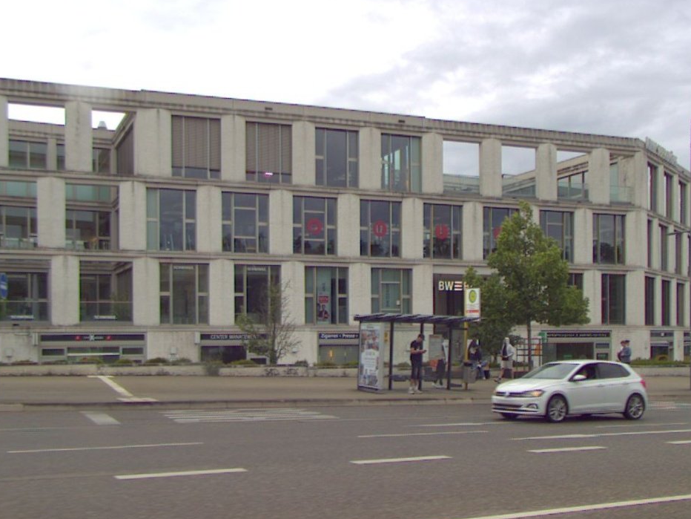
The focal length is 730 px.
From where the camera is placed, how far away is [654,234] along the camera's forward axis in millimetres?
55297

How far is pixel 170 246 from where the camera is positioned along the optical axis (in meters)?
40.6

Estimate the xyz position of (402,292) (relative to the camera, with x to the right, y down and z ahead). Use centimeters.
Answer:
(346, 201, 4564)

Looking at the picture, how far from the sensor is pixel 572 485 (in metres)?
7.52

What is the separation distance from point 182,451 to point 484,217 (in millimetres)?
39940

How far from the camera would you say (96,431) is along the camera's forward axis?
12567 mm

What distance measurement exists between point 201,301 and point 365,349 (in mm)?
20012

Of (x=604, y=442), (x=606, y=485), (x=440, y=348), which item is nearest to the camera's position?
(x=606, y=485)

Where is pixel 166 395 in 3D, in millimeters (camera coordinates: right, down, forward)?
(-4685, 3389, 18620)

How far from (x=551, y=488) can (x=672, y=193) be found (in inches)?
2288

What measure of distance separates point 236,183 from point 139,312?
29.4ft

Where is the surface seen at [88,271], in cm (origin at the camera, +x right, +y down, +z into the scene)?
(-1700, 74, 4751)

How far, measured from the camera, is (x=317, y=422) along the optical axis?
1516 cm

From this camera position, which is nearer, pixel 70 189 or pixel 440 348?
pixel 440 348

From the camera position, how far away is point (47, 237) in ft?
125

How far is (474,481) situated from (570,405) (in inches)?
408

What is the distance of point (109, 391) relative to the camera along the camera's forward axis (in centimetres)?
1911

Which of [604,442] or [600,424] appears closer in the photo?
[604,442]

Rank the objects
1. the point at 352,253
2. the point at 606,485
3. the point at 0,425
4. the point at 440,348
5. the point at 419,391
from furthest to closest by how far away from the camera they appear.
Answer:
1. the point at 352,253
2. the point at 440,348
3. the point at 419,391
4. the point at 0,425
5. the point at 606,485

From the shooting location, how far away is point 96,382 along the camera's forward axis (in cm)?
2149

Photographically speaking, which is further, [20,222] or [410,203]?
[20,222]

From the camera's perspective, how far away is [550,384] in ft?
56.3

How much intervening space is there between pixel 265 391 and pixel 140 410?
4679 mm
